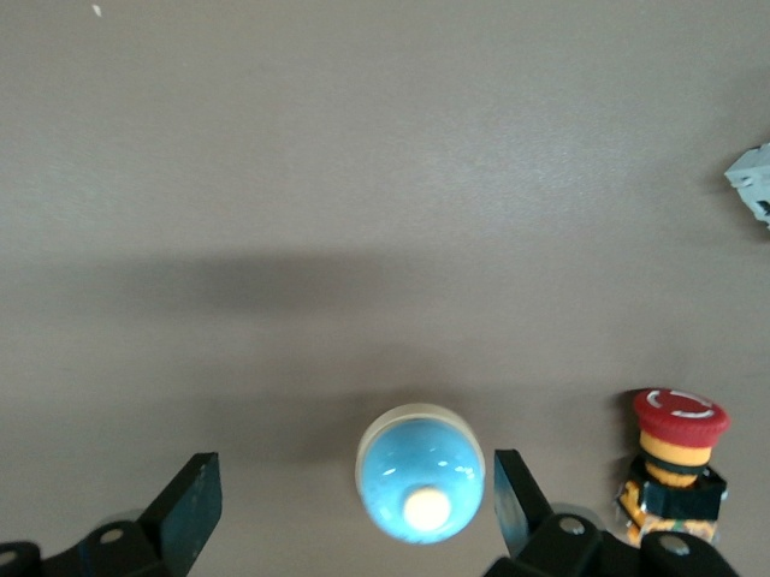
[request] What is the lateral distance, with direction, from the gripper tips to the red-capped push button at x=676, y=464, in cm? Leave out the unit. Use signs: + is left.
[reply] -14.3
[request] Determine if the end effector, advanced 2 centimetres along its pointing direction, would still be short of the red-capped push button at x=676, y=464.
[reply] yes
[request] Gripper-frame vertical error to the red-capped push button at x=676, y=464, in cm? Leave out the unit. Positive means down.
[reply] 2.5
